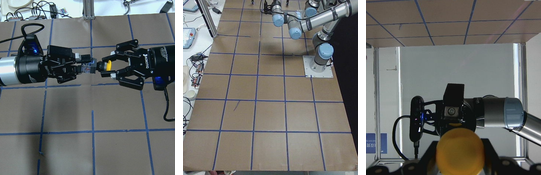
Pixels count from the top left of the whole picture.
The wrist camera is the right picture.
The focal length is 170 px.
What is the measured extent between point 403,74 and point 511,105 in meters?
2.286

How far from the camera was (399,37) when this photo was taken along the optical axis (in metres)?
1.144

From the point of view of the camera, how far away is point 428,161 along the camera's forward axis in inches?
4.78

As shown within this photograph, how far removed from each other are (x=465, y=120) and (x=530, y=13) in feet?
2.537

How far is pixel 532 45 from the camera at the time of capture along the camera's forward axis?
236.4cm

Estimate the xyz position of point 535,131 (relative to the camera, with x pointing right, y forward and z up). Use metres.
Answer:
(0.248, 0.533, -0.133)

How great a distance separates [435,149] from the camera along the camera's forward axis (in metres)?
0.142

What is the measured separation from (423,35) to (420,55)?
141.6 cm

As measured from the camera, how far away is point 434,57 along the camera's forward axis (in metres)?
2.499

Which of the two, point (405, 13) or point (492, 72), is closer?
point (405, 13)

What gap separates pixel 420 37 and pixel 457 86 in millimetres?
983

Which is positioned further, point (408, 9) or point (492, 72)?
point (492, 72)

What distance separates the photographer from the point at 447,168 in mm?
134

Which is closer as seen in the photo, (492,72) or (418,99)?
(418,99)

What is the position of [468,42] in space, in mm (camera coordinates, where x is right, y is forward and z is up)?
(113, 1337, 345)

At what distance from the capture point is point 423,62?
2.508m

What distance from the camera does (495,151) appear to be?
0.134 meters
